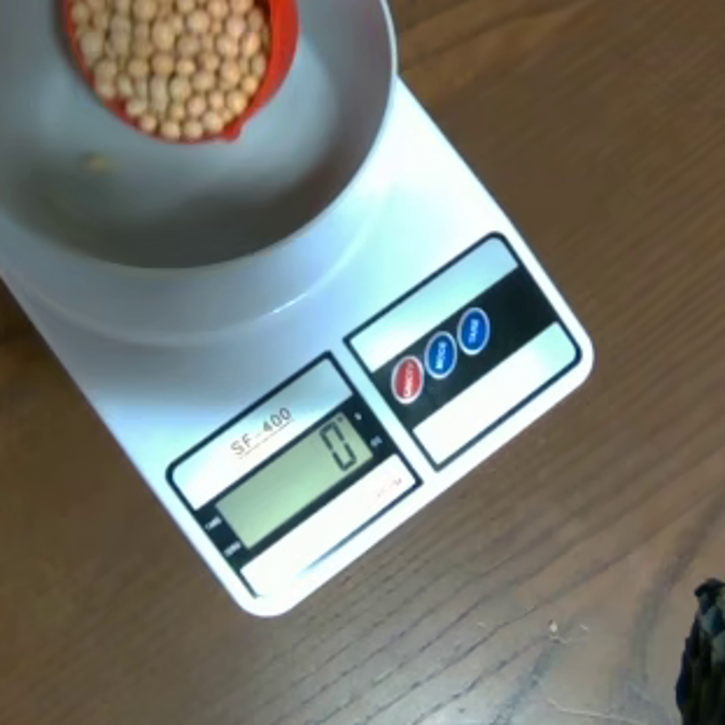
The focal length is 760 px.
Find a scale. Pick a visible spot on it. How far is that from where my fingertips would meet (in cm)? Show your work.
Where the fingertips would meet: pixel (327, 646), depth ≈ 9.5 cm
Scale: pixel (306, 411), depth ≈ 25.1 cm
Forward = object depth - fingertip depth = 25.1 - 9.5 = 15.6 cm
Right of the fingertips ≈ -0.9 cm
Down from the fingertips ≈ -2.3 cm
Total distance = sqrt(forward^2 + right^2 + down^2) = sqrt(15.6^2 + (-0.9)^2 + (-2.3)^2) = 15.8 cm
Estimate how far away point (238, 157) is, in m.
0.24
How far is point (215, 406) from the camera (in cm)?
24.7
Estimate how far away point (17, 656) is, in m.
0.25
